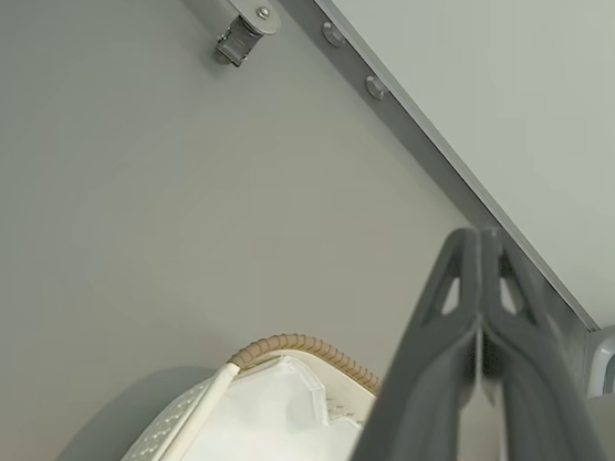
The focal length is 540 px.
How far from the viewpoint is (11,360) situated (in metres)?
0.460

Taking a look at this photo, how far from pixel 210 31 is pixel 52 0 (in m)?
0.158

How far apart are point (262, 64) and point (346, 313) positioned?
0.322 meters

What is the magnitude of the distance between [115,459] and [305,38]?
0.549 m

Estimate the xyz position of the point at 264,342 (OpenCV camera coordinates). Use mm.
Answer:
(-27, 77, 399)

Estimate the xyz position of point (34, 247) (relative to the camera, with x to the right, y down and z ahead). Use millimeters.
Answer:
(-208, 12, 494)

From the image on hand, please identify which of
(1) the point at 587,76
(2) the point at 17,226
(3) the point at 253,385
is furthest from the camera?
(1) the point at 587,76

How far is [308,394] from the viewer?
46.1 cm

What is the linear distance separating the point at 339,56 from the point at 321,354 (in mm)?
505

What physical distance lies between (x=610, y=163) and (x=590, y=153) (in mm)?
31

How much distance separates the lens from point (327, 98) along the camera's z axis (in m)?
0.748

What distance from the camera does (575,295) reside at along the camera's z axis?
0.825 metres

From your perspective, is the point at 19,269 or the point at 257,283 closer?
the point at 19,269

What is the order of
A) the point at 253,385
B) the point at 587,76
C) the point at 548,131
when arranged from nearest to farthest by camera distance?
the point at 253,385, the point at 587,76, the point at 548,131

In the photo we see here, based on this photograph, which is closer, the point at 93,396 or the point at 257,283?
the point at 93,396

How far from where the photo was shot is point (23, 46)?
1.776ft

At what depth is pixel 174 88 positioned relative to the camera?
61.5 cm

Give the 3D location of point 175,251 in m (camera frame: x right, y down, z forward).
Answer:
(-0.117, 0.019, 0.555)

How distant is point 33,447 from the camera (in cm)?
44.8

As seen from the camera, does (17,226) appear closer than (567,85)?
Yes

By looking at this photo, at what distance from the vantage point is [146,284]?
20.93 inches

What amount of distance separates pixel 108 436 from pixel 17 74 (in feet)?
1.025

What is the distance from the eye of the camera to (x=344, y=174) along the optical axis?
2.353 ft
